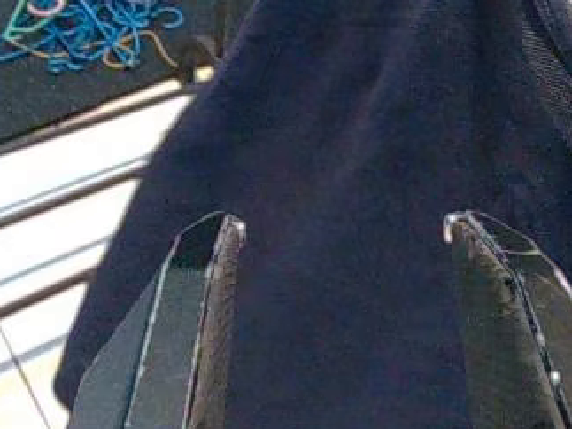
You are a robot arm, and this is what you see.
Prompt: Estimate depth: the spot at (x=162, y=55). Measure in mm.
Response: I'd estimate 1246 mm.

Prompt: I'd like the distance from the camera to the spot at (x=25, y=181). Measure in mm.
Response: 1084 mm from the camera.

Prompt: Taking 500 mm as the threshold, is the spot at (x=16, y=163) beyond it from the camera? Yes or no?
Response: yes

